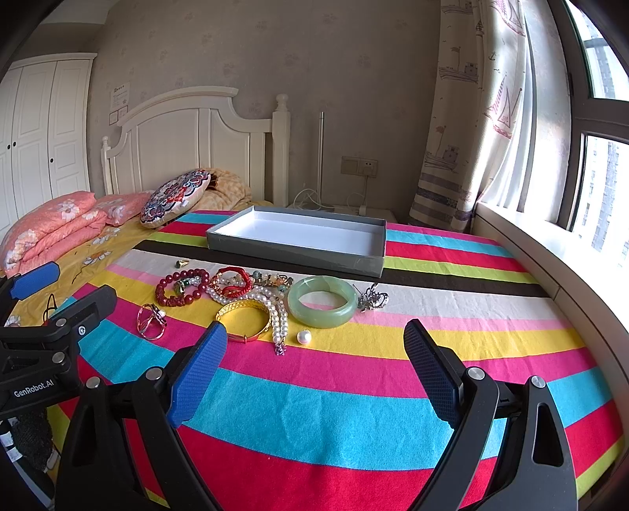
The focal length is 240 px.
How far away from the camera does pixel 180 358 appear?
7.7cm

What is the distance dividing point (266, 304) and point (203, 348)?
174mm

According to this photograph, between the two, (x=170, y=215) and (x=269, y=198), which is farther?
(x=269, y=198)

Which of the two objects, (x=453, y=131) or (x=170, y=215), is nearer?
(x=453, y=131)

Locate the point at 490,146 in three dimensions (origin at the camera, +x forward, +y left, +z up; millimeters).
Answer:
(495, -489, 320)

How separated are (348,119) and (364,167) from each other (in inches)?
9.75

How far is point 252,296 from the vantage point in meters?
0.265

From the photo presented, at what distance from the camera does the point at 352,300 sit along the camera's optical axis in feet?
0.849

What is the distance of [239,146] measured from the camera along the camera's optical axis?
1107mm

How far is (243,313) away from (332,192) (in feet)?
3.327

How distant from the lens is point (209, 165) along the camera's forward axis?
117.4cm

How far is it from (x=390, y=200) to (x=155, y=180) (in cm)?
143.6

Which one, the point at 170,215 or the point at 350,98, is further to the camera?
the point at 350,98

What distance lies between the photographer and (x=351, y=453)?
12.9 cm

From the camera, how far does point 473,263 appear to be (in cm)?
38.5

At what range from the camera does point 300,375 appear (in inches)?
7.55

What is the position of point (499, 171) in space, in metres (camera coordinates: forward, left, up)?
(0.529, -0.540, 0.262)
